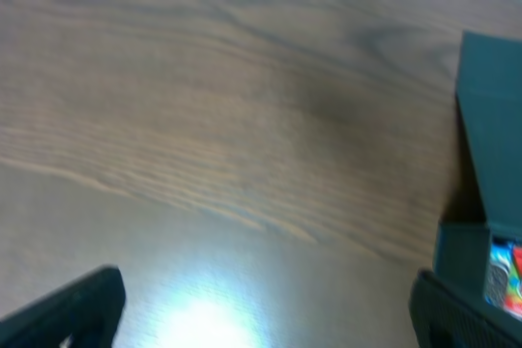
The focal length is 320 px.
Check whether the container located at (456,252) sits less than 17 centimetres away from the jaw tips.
No.
